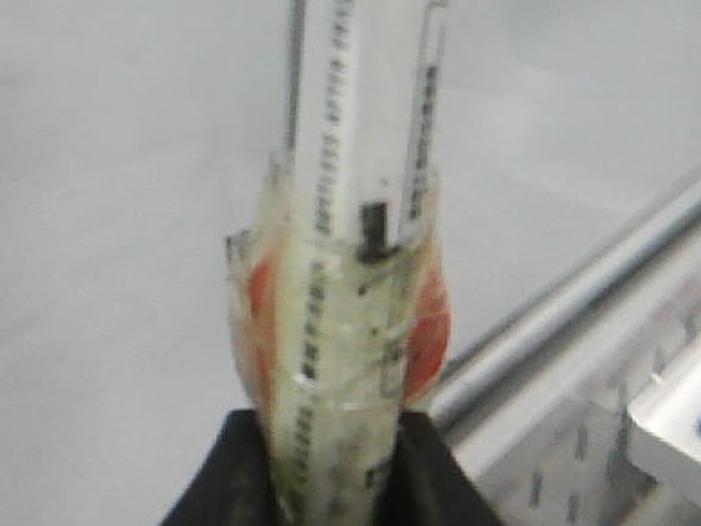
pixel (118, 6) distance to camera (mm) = 164
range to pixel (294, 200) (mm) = 97
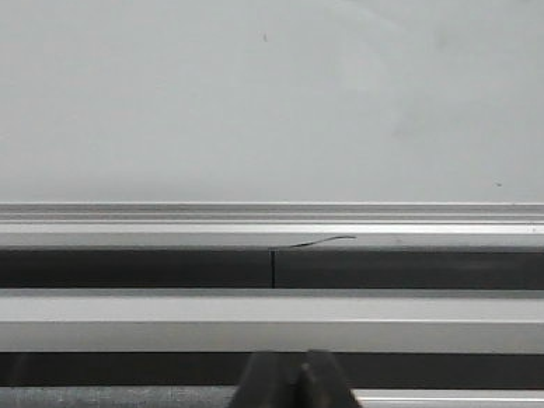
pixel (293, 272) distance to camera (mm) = 279
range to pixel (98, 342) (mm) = 291
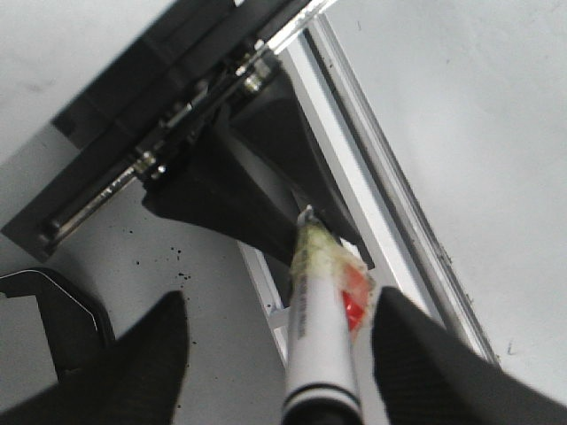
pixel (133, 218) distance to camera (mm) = 1091
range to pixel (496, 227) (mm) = 216
